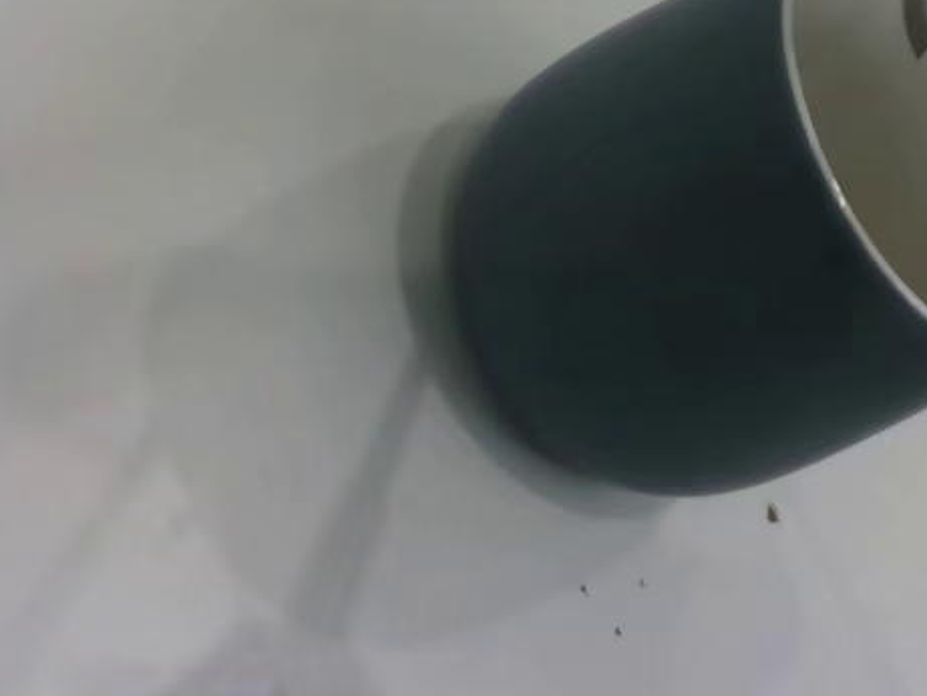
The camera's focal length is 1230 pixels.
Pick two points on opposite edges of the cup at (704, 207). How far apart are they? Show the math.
True size ≈ 8.5 cm
Endpoints: (626, 23), (813, 460)
Size in the image = √((813 - 626)² + (460 - 23)²) = 475 px
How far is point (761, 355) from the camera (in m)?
0.198
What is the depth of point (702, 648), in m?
0.252
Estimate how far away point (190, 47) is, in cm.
22.0
